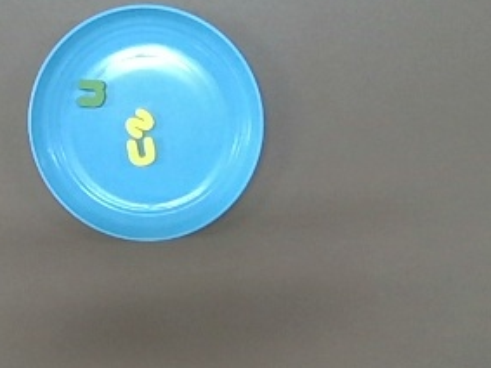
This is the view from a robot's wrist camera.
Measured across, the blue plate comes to 20 cm.
